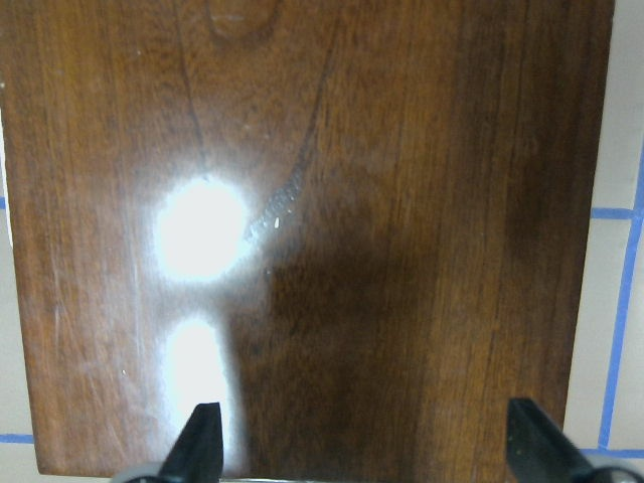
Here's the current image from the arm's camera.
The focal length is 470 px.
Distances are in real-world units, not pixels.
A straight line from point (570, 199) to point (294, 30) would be 133 mm long.
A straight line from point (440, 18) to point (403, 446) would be 188 mm long.
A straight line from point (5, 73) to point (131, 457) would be 178 mm long.
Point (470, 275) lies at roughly 205 mm from the camera.
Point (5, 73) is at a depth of 190 mm.
